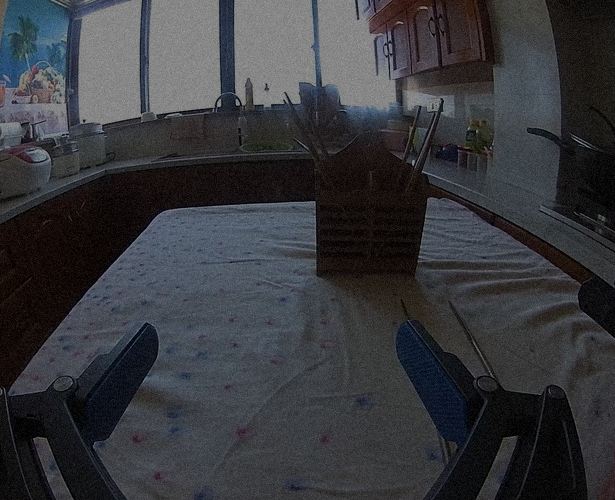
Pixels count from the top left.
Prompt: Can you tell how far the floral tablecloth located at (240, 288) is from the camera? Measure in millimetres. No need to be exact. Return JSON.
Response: {"value_mm": 349}

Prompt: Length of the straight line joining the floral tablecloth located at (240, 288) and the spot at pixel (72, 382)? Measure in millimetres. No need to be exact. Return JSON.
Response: {"value_mm": 295}

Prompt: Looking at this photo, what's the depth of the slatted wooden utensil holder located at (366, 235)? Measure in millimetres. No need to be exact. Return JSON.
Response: {"value_mm": 368}

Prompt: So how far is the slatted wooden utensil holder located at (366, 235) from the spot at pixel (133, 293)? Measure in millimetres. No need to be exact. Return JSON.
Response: {"value_mm": 309}

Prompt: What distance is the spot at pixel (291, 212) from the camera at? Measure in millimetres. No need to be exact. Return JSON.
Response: {"value_mm": 631}

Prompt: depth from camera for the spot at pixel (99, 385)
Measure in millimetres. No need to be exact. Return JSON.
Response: {"value_mm": 59}

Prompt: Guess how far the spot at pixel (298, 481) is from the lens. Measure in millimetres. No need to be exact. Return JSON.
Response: {"value_mm": 139}

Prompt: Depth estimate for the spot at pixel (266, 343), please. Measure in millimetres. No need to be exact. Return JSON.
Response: {"value_mm": 262}

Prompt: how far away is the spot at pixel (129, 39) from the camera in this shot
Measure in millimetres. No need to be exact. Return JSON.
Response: {"value_mm": 1480}

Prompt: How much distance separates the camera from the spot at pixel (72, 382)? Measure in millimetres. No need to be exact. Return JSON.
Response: {"value_mm": 54}

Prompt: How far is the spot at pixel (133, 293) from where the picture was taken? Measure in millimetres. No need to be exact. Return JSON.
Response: {"value_mm": 322}

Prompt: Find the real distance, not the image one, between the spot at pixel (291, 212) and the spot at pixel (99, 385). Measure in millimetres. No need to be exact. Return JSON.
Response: {"value_mm": 585}

